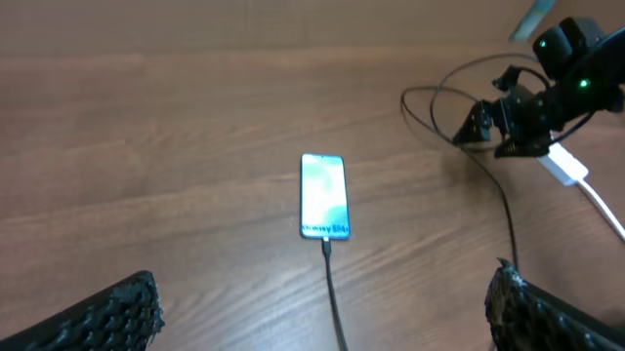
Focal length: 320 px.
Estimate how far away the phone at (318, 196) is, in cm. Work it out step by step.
Actual span ≈ 7.3 cm
Edge pixels: (301, 196), (346, 196)
Span in pixels = 346 - 301 = 45 px
Depth = focal length * actual span / span in pixels = 320 * 7.3 / 45 = 51.9 cm
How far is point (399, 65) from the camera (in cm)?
79.2
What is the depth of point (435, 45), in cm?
88.3
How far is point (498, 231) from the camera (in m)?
0.538
